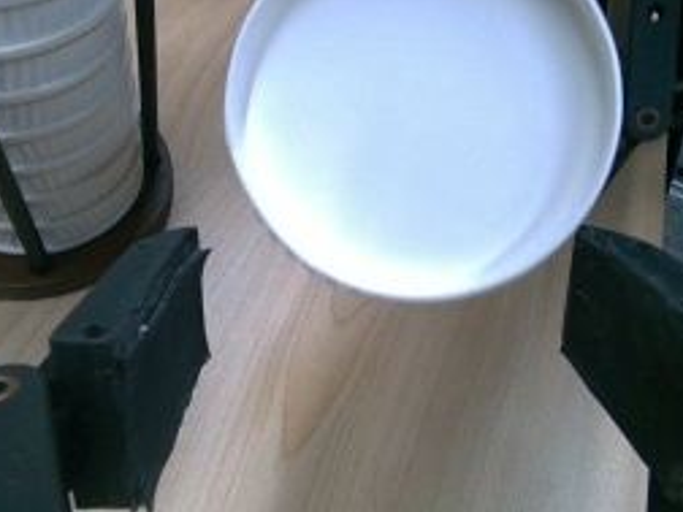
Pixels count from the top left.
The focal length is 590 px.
> depth from camera for the point at (529, 291)
[inches] Number only.
10.5
> Between the point at (529, 291) and the point at (60, 90), how far is it? [inches] Number only.
8.0
> Please identify which of the point at (529, 399) and the point at (608, 310) is nearest the camera.
point at (608, 310)
> Check which of the point at (60, 90) and the point at (153, 82) is farther from the camera.
point at (153, 82)
